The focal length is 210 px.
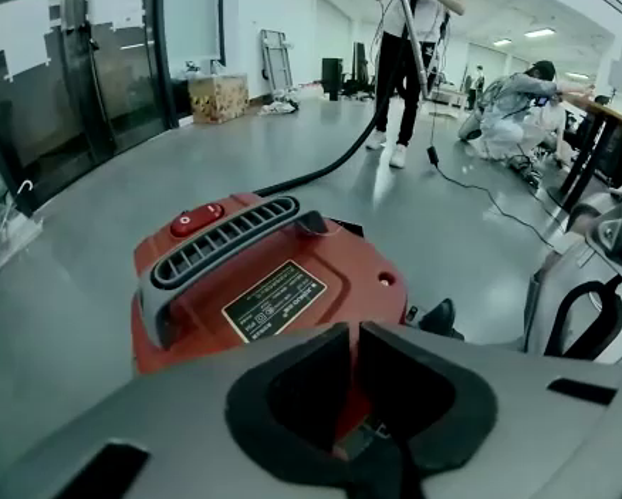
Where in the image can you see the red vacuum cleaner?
(270,283)

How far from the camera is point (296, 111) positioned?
2.418 meters

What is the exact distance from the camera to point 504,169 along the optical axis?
130.0 cm

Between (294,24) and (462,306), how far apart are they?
4501 mm

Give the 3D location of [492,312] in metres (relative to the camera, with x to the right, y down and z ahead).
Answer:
(0.559, 0.221, 0.529)

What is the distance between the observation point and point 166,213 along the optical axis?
93.8cm

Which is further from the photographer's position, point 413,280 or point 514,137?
point 514,137

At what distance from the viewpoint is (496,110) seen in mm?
1133

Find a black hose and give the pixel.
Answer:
(327, 171)

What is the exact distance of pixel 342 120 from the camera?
6.858 ft

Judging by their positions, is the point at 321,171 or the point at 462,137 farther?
the point at 462,137

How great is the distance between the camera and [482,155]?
1434 mm

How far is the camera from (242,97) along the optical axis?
219.5cm

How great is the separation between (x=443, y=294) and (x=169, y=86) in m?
2.895

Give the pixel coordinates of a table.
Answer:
[594, 141]

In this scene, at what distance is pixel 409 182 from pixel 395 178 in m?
0.088

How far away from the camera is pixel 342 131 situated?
5.827ft

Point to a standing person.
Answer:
(389, 73)

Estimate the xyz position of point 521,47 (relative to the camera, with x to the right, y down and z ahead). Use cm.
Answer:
(591.0, -579.8, 261.7)

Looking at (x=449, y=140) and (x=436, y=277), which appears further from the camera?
(x=449, y=140)

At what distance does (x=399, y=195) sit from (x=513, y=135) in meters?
1.271
